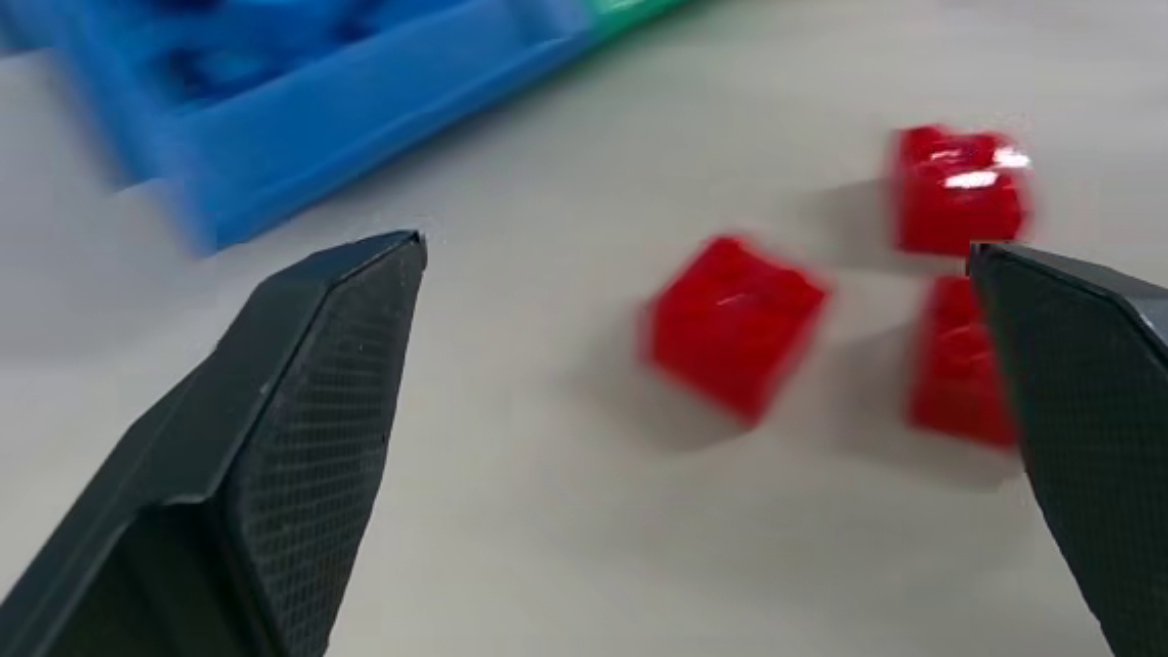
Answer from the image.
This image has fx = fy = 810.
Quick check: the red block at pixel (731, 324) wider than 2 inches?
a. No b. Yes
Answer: a
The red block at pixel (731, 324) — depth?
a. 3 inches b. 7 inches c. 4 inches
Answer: b
